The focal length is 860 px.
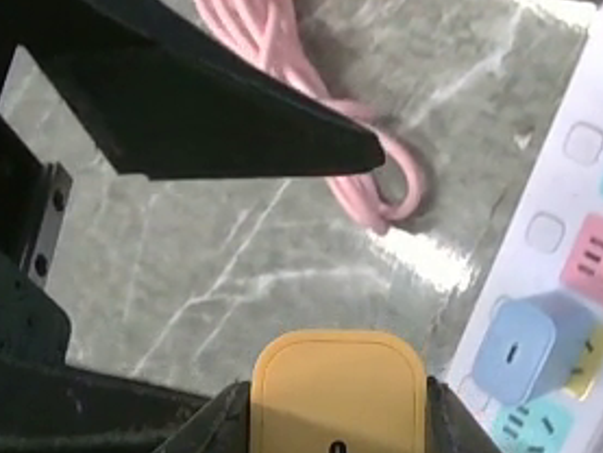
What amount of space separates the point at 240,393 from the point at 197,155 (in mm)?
109

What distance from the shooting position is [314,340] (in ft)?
0.442

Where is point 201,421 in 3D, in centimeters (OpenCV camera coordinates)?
(-1.4, 2.8, 12.3)

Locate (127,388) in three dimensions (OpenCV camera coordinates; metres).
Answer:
(-0.033, 0.031, 0.164)

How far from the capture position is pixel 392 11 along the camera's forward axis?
45.7 cm

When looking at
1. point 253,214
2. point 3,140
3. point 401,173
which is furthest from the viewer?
point 253,214

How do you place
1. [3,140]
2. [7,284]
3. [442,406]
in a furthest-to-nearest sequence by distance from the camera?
1. [3,140]
2. [7,284]
3. [442,406]

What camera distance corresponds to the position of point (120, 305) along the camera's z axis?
2.000ft

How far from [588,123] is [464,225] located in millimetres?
93

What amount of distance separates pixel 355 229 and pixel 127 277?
0.657 feet

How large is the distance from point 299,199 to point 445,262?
0.339ft

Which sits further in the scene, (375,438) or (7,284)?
(7,284)

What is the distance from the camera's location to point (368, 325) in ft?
1.543

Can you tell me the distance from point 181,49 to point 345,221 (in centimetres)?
28.3

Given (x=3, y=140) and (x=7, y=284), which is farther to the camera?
(x=3, y=140)

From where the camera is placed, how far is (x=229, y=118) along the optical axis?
0.724 feet

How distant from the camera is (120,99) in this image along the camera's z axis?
220mm

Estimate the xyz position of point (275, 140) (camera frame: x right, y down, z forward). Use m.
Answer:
(-0.006, -0.022, 0.225)

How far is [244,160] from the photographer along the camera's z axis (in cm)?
23.4

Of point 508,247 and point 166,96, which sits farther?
point 508,247

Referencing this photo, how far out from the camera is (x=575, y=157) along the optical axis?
362 millimetres

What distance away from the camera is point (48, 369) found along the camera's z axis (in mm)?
158

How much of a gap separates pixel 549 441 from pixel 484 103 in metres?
0.166
